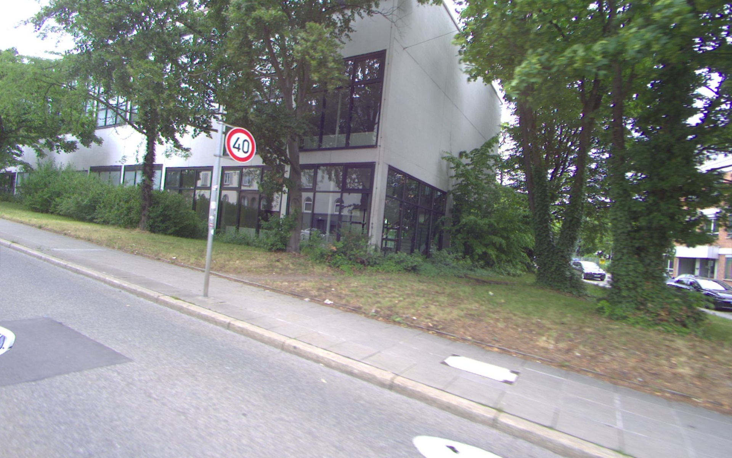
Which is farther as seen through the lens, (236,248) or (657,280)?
(236,248)

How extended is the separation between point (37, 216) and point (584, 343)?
23.2m

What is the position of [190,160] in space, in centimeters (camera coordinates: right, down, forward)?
(-929, -400, 1977)

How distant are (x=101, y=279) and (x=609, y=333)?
9.17 metres

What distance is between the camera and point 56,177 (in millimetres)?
21230

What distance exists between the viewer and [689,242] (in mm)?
6701

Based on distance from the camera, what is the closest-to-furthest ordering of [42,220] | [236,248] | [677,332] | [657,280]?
[677,332] < [657,280] < [236,248] < [42,220]

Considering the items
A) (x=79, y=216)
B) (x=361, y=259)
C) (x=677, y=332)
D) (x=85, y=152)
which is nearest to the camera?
(x=677, y=332)

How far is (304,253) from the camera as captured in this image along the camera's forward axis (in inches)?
505

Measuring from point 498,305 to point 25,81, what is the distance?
15993 mm

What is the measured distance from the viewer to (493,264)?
17365mm

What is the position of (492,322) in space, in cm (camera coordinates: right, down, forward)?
(209, 134, 631)

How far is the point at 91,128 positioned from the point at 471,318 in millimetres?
25847

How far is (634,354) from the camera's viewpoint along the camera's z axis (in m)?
5.21

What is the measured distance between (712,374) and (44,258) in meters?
12.6

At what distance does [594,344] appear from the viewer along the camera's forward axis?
554 centimetres

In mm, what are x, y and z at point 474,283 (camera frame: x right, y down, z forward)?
(3344, 1326, 11783)

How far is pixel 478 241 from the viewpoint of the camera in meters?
18.0

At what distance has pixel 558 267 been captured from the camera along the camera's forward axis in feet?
40.4

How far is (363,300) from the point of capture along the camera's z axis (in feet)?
23.6

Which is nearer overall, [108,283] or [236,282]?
[108,283]

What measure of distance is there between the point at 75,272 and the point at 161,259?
2.39m
